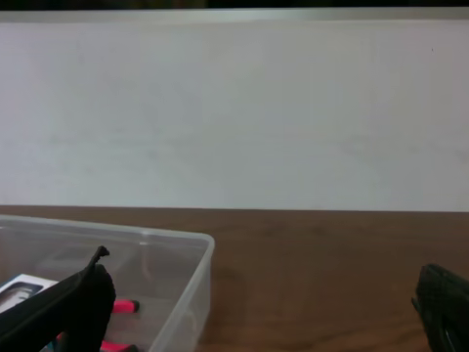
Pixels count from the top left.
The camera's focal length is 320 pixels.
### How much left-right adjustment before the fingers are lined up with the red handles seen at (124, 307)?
Around 169 millimetres to the left.

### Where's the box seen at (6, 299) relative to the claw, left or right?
I'd say left.

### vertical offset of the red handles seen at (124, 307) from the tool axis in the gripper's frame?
Nudge it 235 millimetres down.

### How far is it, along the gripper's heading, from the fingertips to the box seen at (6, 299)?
Close to 212 millimetres.

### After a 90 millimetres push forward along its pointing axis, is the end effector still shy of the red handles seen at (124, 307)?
yes

